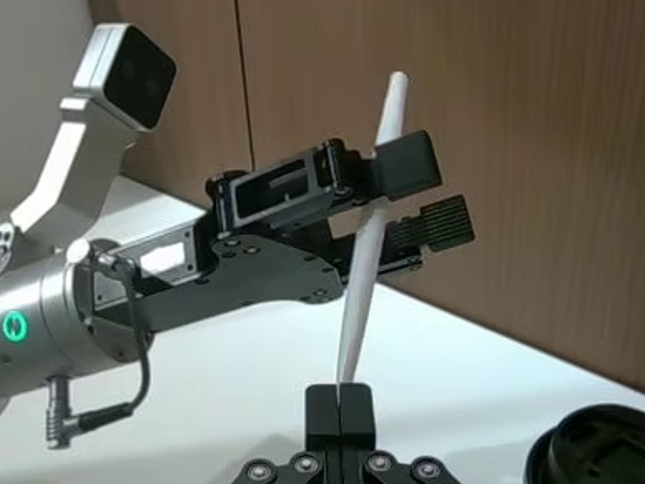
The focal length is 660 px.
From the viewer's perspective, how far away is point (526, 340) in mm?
551

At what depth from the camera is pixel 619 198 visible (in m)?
0.45

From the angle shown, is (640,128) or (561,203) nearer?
(640,128)

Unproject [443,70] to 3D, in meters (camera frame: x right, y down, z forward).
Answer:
(0.093, -0.133, 0.516)

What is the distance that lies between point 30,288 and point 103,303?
0.04 m

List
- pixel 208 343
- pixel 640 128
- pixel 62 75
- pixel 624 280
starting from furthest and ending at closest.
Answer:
pixel 62 75 → pixel 208 343 → pixel 624 280 → pixel 640 128

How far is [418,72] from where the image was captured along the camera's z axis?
0.54 meters

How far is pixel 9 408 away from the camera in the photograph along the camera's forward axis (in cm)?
50.8

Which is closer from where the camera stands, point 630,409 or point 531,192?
point 630,409

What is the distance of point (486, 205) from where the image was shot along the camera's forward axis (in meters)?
0.53

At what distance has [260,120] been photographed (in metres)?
0.71

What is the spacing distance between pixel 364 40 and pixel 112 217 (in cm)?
46.5

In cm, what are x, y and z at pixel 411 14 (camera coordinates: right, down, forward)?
(6.9, -17.8, 51.8)

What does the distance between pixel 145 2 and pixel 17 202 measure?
1.141ft

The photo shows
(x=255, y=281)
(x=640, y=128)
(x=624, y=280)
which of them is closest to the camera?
(x=255, y=281)

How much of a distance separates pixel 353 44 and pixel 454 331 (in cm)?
26.5

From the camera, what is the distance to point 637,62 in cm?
40.9

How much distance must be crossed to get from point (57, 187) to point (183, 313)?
92 millimetres

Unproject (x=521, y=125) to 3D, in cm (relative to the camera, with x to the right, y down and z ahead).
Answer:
(14.4, -8.5, 48.3)

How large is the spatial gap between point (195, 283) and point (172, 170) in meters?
0.67

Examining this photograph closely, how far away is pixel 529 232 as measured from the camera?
1.677 feet

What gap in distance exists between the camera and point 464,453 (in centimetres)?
43.8

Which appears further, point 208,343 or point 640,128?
point 208,343
